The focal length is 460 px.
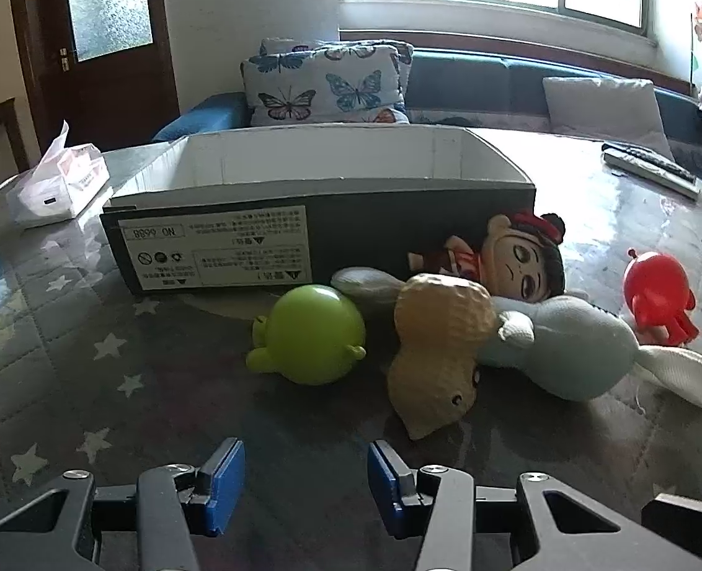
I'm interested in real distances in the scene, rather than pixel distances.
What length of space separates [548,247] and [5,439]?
1.055ft

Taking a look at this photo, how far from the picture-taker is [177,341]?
0.848ft

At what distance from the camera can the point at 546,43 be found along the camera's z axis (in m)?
2.305

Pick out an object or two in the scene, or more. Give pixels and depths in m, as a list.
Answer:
- tan peanut plush (441, 343): 0.189 m
- green round toy (314, 343): 0.204 m
- white tissue pack (56, 182): 0.414 m
- red round toy (658, 290): 0.246 m
- open cardboard box (317, 225): 0.268 m
- pale grey rabbit plush (571, 346): 0.195 m

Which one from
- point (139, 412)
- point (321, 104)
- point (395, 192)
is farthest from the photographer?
point (321, 104)

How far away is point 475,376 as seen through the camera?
191mm

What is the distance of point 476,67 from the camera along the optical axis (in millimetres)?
1803

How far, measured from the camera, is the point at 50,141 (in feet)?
6.632

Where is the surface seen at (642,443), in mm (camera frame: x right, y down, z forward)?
(150, 74, 190)

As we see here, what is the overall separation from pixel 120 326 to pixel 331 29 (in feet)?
6.425

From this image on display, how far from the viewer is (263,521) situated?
16.4cm

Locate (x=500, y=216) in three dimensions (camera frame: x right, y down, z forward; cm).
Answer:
(8.7, -4.1, 25.9)

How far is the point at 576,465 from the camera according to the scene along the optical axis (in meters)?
0.183

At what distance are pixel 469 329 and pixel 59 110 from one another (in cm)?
269.2

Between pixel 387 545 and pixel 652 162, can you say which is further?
pixel 652 162

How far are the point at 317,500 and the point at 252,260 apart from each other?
0.157 m

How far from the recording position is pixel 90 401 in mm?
216

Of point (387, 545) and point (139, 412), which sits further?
point (139, 412)
